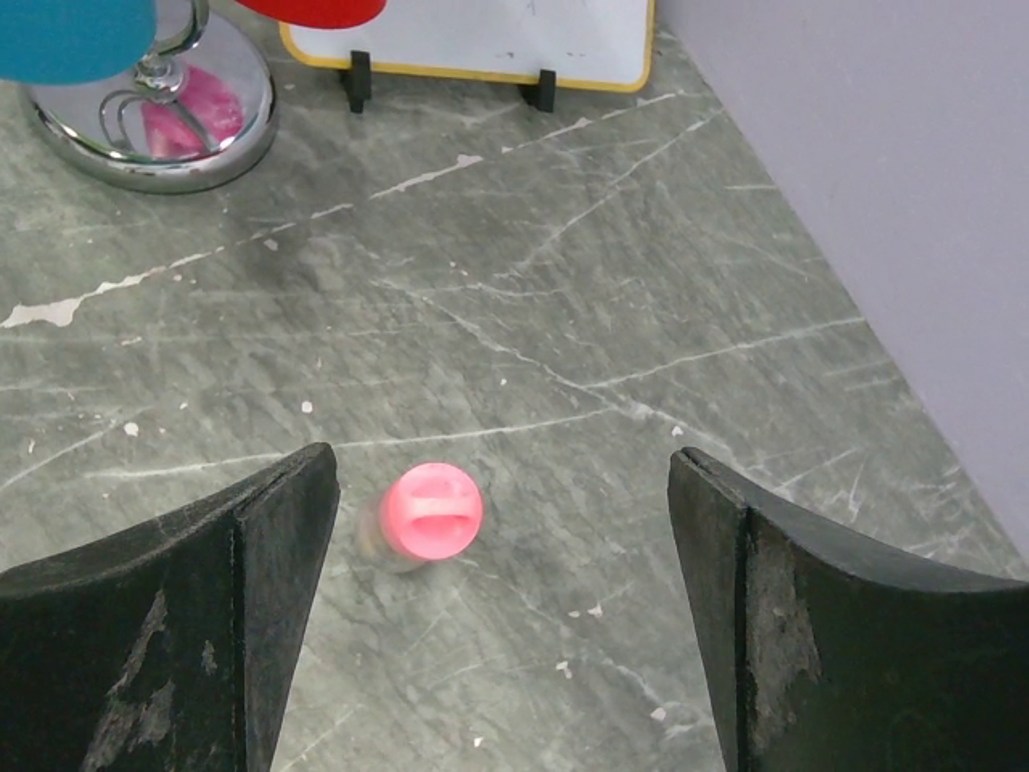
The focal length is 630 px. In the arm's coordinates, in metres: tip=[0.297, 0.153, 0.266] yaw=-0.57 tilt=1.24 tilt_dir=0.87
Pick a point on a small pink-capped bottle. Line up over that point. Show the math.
Small pink-capped bottle: at (426, 518)
Going straight down, the gripper lands at: (413, 516)
Offset right in the image ≈ 0.006 m
Offset up in the image ≈ -0.001 m
Image right, in the arm's axes = (cos(yaw), sin(yaw)) = (cos(-0.57), sin(-0.57)) = (0.842, -0.540)
Image up, in the arm's axes = (-sin(yaw), cos(yaw)) = (0.540, 0.842)
Move = offset right × image right + offset up × image up = 0.006 × (0.842, -0.540) + (-0.001) × (0.540, 0.842) = (0.005, -0.004) m
Target = tip + move = (0.297, 0.153) + (0.005, -0.004) = (0.302, 0.149) m
Length of the move = √(0.005² + (-0.004)²) = 0.006 m
Lined up already (within 0.02 m)? 0.006 < 0.02, so yes
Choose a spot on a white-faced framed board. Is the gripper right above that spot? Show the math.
White-faced framed board: at (502, 41)
Going straight down, the gripper lands at: (413, 516)
Offset right in the image ≈ 0.062 m
Offset up in the image ≈ 0.371 m
Image right, in the arm's axes = (cos(yaw), sin(yaw)) = (cos(-0.57), sin(-0.57)) = (0.842, -0.540)
Image up, in the arm's axes = (-sin(yaw), cos(yaw)) = (0.540, 0.842)
Move = offset right × image right + offset up × image up = 0.062 × (0.842, -0.540) + 0.371 × (0.540, 0.842) = (0.253, 0.279) m
Target = tip + move = (0.297, 0.153) + (0.253, 0.279) = (0.550, 0.432) m
Length of the move = √(0.253² + 0.279²) = 0.377 m
Lined up (within 0.02 m)? 0.377 ≥ 0.02, so no
